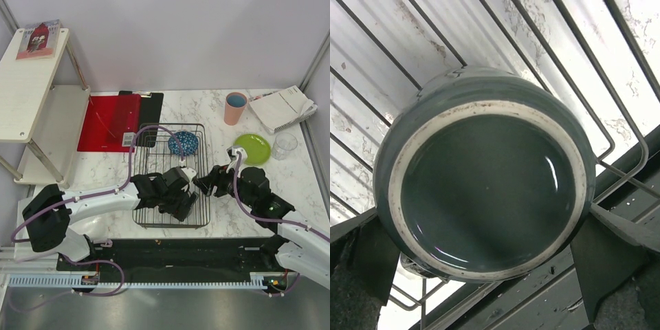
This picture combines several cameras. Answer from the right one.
**Robot, how far are your fingertips from the dark grey mug at (x=484, y=185) in millimetres? Return JSON.**
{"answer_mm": 53}

